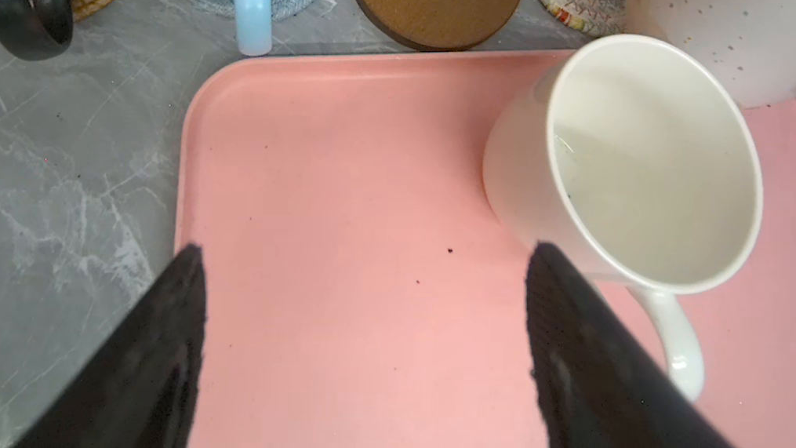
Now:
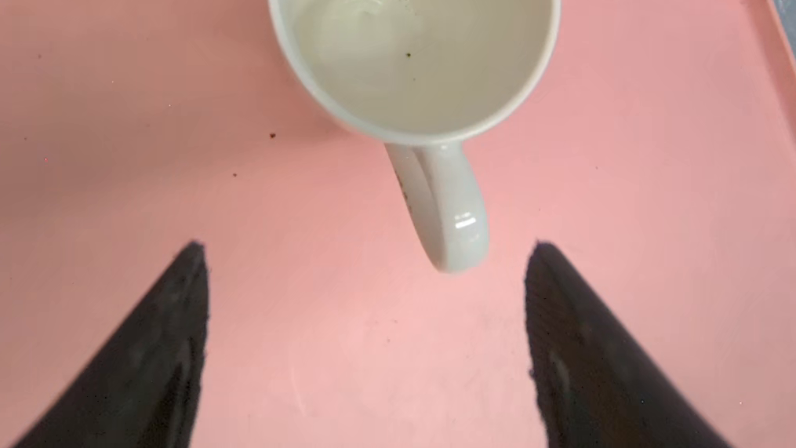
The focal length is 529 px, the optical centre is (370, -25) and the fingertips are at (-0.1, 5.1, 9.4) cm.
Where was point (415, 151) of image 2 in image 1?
[629, 291]
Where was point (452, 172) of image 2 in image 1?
[669, 318]
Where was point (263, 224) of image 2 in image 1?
[439, 331]
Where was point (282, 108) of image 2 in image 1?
[457, 227]
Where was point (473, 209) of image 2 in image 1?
[688, 355]
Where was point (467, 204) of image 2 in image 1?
[683, 349]
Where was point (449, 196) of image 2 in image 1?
[669, 339]
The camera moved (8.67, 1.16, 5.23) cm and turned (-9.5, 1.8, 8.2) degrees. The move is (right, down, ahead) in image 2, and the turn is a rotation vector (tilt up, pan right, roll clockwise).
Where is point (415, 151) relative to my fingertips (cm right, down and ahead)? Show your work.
Match in image 1: (629, 291)
Lens distortion: small
With the camera's turn undone = (629, 291) rotated by (9.5, -1.8, -8.2) degrees = (623, 144)
Parallax in x = 623 - 415 = 208 px
Pixels from centre = 623 - 370 = 253 px
Depth = (focal length * move right - pixels from centre * move ahead) / parallax = (529 * 8.67 - 253 * 5.23) / 208 = (4586.43 - 1323.19) / 208 = 3263.24 / 208 = 15.7 cm
Right of the camera: about 1.4 cm
Down from the camera: about 4.9 cm
From the fingertips = (right, down, depth) - fingertips = (1.4, 4.9, 15.7) - (-0.1, 5.1, 9.4) = (1.5, -0.2, 6.3) cm
Would closing now pinch that exact spot? no
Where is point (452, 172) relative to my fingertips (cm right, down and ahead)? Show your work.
Match in image 1: (669, 318)
Lens distortion: small
With the camera's turn undone = (669, 318) rotated by (9.5, -1.8, -8.2) degrees = (660, 161)
Parallax in x = 660 - 452 = 208 px
Pixels from centre = 660 - 370 = 290 px
Depth = (focal length * move right - pixels from centre * move ahead) / parallax = (529 * 8.67 - 290 * 5.23) / 208 = (4586.43 - 1516.7) / 208 = 3069.73 / 208 = 14.8 cm
Right of the camera: about 2.3 cm
Down from the camera: about 5.2 cm
From the fingertips = (right, down, depth) - fingertips = (2.3, 5.2, 14.8) - (-0.1, 5.1, 9.4) = (2.4, 0.1, 5.4) cm
Would closing now pinch that exact spot? no
